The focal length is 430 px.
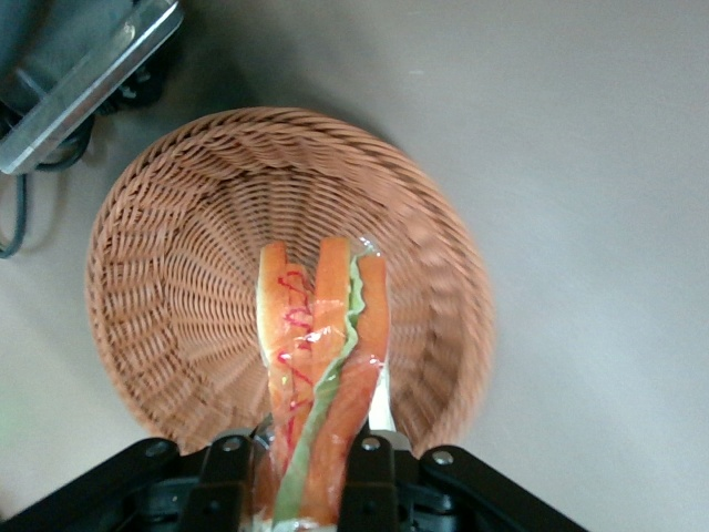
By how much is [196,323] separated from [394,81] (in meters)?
0.242

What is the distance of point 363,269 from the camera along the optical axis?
16.0cm

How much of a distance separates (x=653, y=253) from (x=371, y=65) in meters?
0.233

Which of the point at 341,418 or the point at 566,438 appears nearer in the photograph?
the point at 341,418

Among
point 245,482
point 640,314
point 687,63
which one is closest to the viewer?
point 245,482

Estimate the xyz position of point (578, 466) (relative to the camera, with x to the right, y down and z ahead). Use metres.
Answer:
(0.180, 0.158, 0.347)

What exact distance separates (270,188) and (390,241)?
95 mm

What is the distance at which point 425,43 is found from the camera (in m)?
0.284

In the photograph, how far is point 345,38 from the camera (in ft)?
0.953

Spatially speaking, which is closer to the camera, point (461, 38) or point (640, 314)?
point (461, 38)

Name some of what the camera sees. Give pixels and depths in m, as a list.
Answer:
- sandwich (321, 366): 0.134 m

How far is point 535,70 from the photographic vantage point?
0.277 metres

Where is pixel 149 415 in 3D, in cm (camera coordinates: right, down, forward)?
(-16.8, 11.5, 34.3)

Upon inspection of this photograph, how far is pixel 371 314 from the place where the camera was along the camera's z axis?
0.146m

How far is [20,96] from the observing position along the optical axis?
27.5cm

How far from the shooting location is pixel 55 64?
27.2 centimetres

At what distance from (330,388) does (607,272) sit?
257 millimetres

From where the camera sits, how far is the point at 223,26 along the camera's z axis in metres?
0.302
